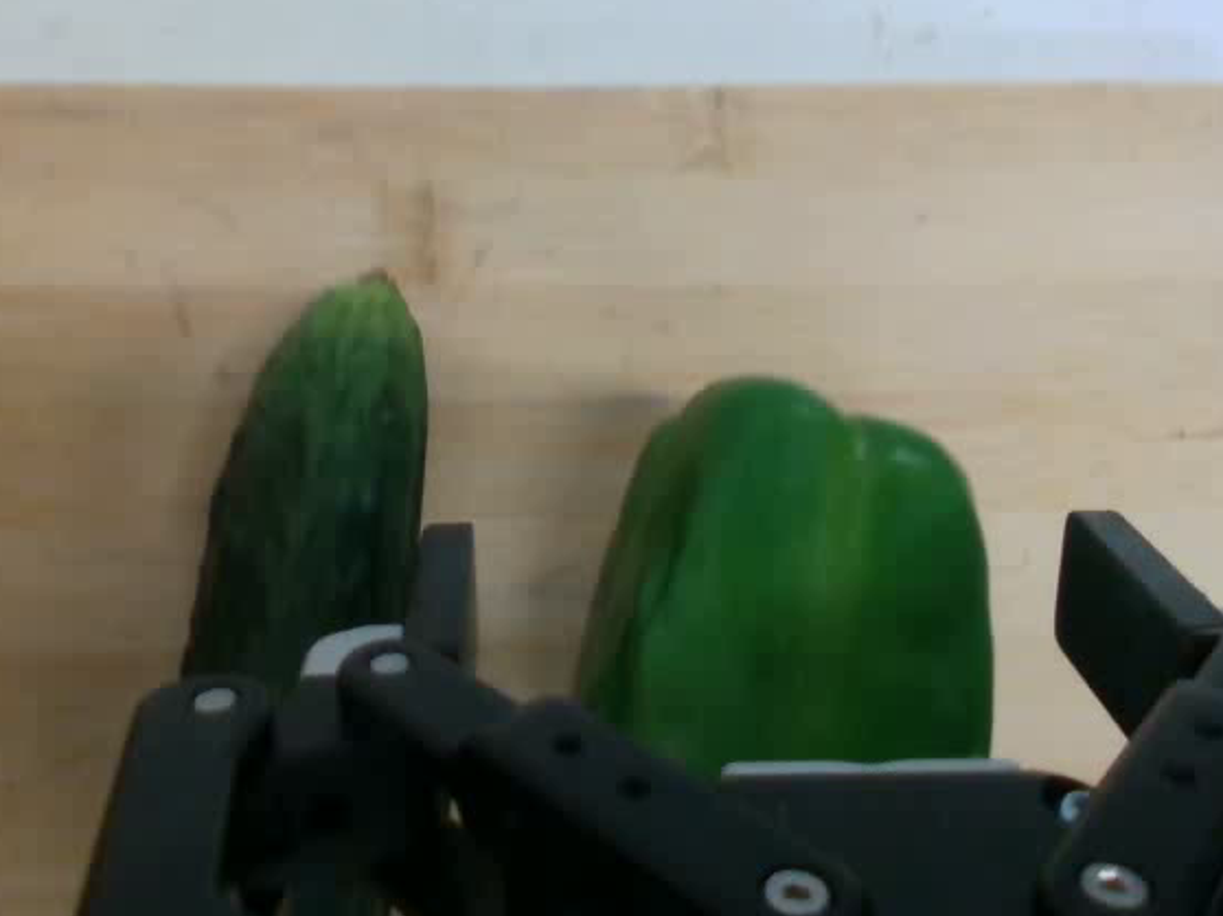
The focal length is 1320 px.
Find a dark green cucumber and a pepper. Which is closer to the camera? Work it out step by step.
Dark green cucumber: pixel (316, 485), depth ≈ 22.9 cm
Pepper: pixel (798, 584), depth ≈ 20.7 cm
Compare the depths: 20.7 < 22.9
Closer: pepper
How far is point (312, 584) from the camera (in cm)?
22.4
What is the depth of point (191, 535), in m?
0.254
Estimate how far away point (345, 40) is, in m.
0.287
